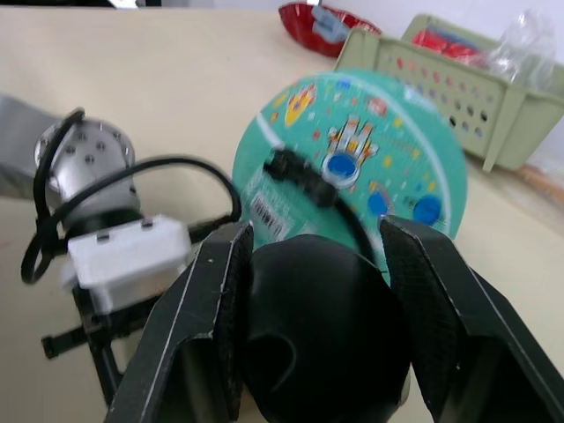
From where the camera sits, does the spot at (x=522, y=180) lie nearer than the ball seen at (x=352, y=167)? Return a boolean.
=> False
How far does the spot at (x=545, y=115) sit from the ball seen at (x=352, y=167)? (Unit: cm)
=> 36.0
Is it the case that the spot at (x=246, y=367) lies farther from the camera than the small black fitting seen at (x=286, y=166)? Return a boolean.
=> False
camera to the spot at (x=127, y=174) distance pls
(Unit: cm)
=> 18.4
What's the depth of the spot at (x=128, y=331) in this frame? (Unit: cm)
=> 17.5
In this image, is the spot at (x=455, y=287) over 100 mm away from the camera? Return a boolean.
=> False
